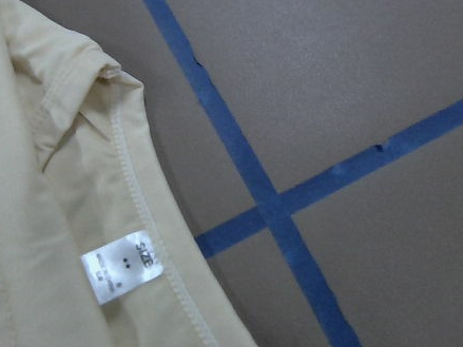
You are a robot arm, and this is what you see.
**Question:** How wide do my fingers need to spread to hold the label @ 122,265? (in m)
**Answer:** Roughly 0.027 meters.

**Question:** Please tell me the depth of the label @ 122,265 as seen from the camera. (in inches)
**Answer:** Close to 7.5 inches.

